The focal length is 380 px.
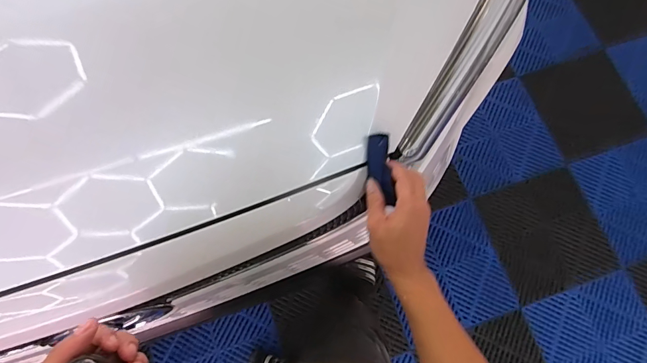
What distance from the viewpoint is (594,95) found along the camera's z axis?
1.44m

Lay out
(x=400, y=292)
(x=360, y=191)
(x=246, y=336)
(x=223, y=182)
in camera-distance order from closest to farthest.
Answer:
(x=400, y=292) → (x=360, y=191) → (x=246, y=336) → (x=223, y=182)

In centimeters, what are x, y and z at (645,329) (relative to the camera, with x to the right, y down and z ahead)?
(103.3, 47.5, 121.9)

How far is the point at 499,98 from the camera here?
4.696ft

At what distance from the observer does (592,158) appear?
1.42 metres

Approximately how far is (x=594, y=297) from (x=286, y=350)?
104.1 cm

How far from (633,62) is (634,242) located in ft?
2.38

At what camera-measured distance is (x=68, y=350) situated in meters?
0.29

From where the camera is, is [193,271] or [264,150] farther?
[264,150]

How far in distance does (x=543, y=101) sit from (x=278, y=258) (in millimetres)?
1460

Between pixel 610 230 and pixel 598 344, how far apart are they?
0.38 m

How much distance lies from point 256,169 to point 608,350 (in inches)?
51.48

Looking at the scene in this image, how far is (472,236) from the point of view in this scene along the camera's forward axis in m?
1.33

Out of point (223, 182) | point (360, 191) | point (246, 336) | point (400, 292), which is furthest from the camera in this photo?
point (223, 182)

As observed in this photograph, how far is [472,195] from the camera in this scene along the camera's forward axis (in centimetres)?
140.9

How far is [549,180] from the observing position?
4.523 ft

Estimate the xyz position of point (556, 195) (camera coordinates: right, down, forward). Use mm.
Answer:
(840, 51, 1371)

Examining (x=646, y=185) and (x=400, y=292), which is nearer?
(x=400, y=292)

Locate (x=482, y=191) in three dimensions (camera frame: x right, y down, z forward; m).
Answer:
(0.592, 0.038, 1.412)

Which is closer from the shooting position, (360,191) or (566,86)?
(360,191)

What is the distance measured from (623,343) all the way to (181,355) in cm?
143.8

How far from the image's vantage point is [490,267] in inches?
51.02

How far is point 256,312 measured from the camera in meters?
1.29
